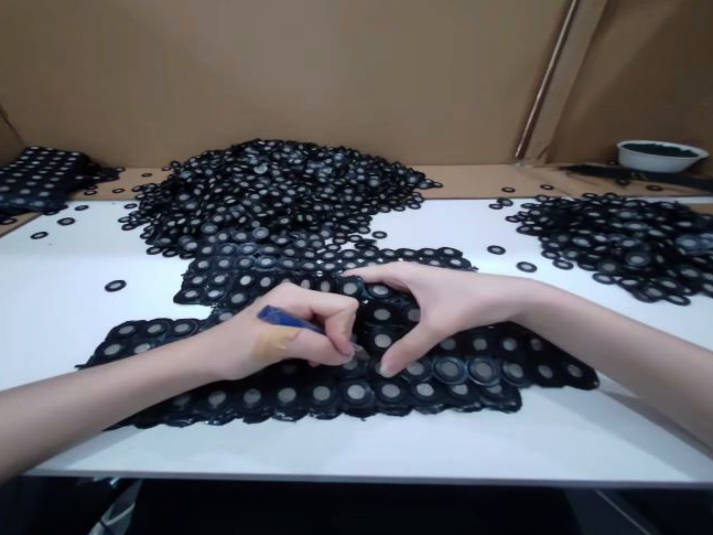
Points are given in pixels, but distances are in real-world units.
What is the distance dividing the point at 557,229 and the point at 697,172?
41.3 cm

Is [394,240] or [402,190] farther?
[402,190]

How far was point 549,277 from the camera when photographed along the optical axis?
377 mm

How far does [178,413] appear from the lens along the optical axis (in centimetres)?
23.9

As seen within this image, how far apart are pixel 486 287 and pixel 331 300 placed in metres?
0.10

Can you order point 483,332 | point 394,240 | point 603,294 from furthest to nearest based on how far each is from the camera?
point 394,240 > point 603,294 > point 483,332

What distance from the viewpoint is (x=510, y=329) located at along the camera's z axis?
27.6 cm

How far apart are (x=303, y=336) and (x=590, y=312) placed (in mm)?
166

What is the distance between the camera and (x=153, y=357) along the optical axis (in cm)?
21.3

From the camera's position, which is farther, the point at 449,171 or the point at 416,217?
the point at 449,171

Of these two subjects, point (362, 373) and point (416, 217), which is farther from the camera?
point (416, 217)

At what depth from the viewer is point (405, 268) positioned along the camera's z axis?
0.26 meters

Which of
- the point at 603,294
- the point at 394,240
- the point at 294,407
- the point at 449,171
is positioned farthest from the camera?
the point at 449,171

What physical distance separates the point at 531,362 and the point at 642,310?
147 millimetres

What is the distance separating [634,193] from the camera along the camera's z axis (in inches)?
21.08

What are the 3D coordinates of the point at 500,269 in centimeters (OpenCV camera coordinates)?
(14.9, -0.2, 38.3)

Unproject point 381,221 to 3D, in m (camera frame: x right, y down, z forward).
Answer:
(0.033, -0.083, 0.459)

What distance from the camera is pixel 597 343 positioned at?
0.23m

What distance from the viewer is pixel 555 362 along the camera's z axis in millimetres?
278

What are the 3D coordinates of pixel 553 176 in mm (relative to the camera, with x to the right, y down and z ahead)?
(334, -207, 586)

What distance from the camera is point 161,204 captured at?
0.45m

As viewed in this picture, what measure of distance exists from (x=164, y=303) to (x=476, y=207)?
425 millimetres

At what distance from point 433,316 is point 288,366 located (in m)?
0.11
